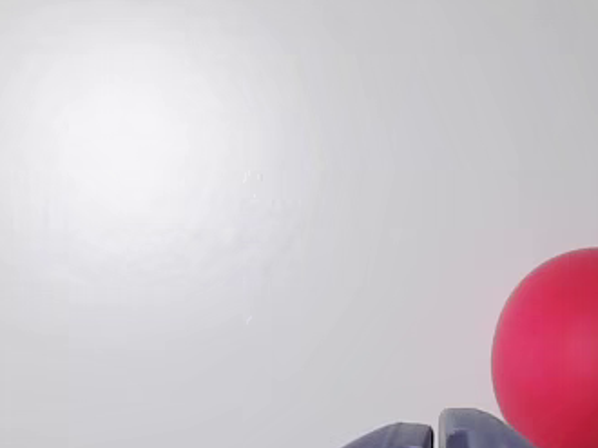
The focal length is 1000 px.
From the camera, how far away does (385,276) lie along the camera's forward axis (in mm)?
301

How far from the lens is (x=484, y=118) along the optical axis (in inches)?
11.99

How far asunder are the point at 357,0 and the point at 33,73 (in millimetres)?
109

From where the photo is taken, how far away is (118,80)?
0.313 metres

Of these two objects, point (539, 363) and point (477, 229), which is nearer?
point (539, 363)

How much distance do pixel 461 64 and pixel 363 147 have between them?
4.1 centimetres

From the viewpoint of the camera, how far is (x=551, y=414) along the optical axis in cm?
25.0

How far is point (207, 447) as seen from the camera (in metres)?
0.298

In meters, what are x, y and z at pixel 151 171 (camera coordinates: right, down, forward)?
(-0.046, -0.017, 0.309)

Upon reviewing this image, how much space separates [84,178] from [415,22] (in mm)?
116

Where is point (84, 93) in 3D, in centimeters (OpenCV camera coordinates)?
(-7.0, -4.2, 31.4)

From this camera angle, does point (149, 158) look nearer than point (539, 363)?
No

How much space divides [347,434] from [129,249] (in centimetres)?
8.8

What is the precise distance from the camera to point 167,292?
0.998 ft

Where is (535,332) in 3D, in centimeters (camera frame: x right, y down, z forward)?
(6.2, 2.8, 25.5)

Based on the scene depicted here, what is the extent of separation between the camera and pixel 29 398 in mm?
303

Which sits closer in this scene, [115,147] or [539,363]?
[539,363]

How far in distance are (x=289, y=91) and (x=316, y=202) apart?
0.036m

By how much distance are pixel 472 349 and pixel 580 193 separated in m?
0.059

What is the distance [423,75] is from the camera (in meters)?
0.307

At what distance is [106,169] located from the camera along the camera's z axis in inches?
12.20
